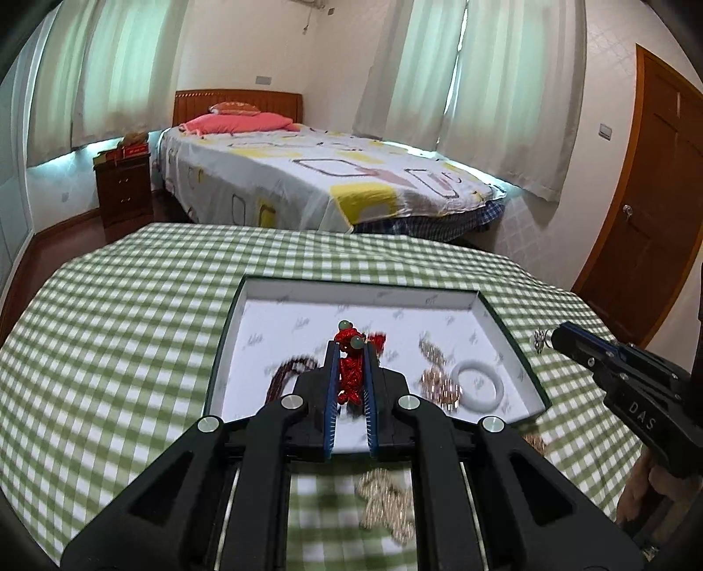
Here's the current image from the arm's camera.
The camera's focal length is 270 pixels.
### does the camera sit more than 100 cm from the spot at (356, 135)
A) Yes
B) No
A)

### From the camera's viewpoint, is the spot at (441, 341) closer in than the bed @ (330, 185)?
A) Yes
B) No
A)

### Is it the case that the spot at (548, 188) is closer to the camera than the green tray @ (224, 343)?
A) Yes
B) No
B)

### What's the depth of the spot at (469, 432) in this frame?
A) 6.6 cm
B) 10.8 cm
A)

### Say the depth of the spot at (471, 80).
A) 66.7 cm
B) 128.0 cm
B)

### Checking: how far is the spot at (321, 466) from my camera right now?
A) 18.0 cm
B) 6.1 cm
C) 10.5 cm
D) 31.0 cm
A)

